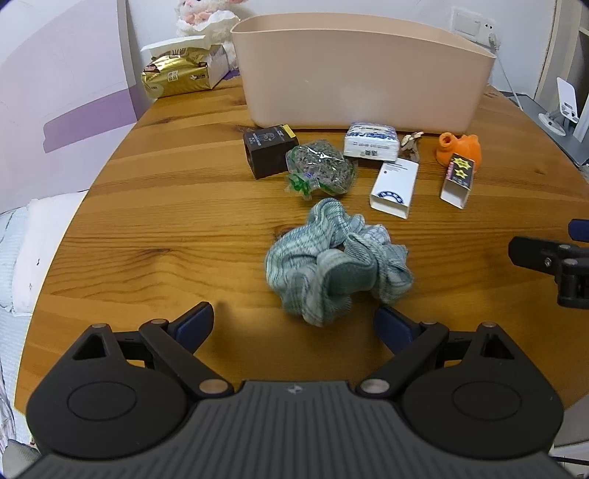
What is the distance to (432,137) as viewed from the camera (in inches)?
11.20

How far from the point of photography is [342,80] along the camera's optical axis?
22.9cm

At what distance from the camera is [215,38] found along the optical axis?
40.7 centimetres

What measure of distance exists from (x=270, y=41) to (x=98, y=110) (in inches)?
23.01

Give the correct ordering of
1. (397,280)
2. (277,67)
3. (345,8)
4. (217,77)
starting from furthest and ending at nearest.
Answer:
(345,8) > (217,77) > (277,67) > (397,280)

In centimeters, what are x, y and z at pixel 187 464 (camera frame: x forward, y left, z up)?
(3.4, 1.9, -4.0)

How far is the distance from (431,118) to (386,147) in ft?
0.341

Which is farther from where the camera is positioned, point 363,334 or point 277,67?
point 277,67

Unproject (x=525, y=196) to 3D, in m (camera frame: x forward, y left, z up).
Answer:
(0.223, -0.256, 0.048)

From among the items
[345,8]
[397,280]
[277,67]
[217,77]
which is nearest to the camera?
[397,280]

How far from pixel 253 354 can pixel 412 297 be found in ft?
0.352

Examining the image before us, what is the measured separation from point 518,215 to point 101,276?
1.272 ft

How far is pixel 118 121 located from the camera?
537mm

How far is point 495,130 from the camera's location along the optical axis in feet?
1.023

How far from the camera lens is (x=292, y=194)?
0.230 m

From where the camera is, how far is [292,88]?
0.241 meters

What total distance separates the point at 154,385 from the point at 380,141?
226mm

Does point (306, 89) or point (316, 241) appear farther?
point (306, 89)

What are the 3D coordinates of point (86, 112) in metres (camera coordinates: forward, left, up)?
(0.501, 0.539, 0.328)

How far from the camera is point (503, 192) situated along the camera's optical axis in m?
0.226

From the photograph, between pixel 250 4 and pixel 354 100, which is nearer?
pixel 354 100

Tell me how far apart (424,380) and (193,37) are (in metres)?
0.509

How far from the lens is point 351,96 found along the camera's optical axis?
0.245 metres
